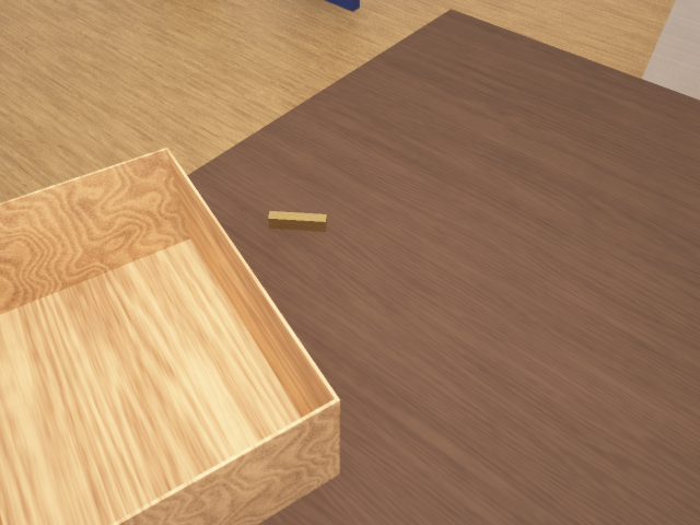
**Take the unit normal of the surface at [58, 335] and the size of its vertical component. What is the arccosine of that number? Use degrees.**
0

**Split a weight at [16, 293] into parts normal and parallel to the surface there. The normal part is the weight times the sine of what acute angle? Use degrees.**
0

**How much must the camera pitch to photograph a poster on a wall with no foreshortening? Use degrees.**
49

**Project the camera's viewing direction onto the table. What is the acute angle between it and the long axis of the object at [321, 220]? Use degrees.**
87

